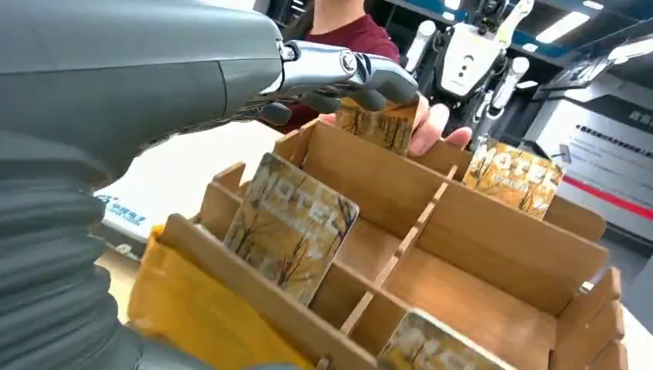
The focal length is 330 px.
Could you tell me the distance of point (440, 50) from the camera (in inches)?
63.11

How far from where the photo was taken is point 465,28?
1.533m

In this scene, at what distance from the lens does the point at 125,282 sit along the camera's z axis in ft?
0.609
